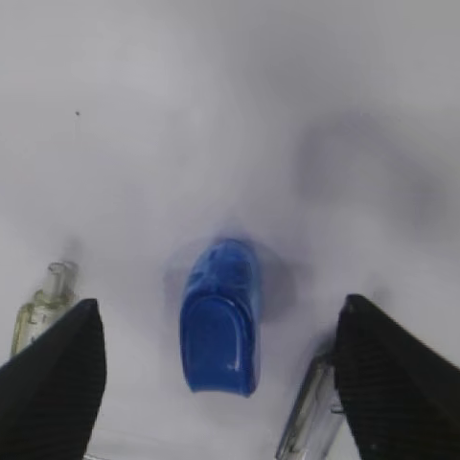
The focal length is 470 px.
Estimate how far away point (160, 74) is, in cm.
13.4
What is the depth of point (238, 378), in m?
0.119
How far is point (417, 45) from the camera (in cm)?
12.2
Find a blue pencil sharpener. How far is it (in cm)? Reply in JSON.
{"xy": [221, 329], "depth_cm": 11.4}
